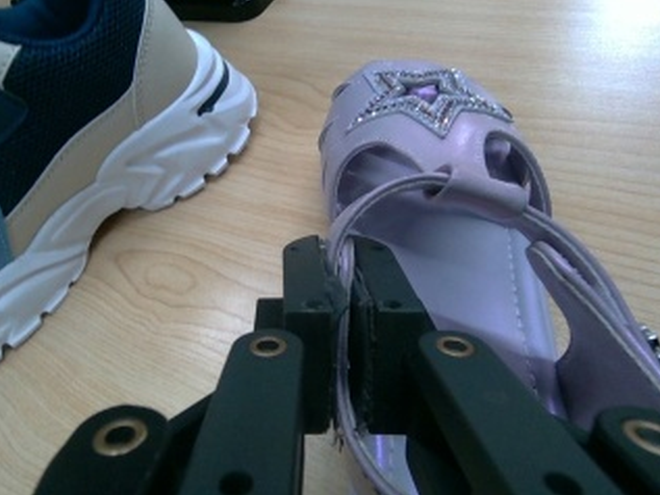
Please identify which of the sneaker at (11, 154) and the spot at (388, 344) is nearest the camera.
A) the spot at (388, 344)
B) the sneaker at (11, 154)
Answer:
A) the spot at (388, 344)
From where this photo was taken, how far away is the spot at (148, 152)?
A) 7.2 inches
B) 12.4 inches
Answer:
A) 7.2 inches
Depth to the spot at (51, 394), please.
A) 3.4 inches
B) 6.2 inches
Answer:
B) 6.2 inches
The spot at (290, 389) to the sneaker at (11, 154), how far?
A) 5.7 inches
B) 22.2 inches
C) 43.9 inches
D) 11.3 inches
Answer:
A) 5.7 inches
Distance of the spot at (17, 433) relative to the spot at (388, 344)?
A) 3.9 inches
B) 5.8 inches
Answer:
B) 5.8 inches
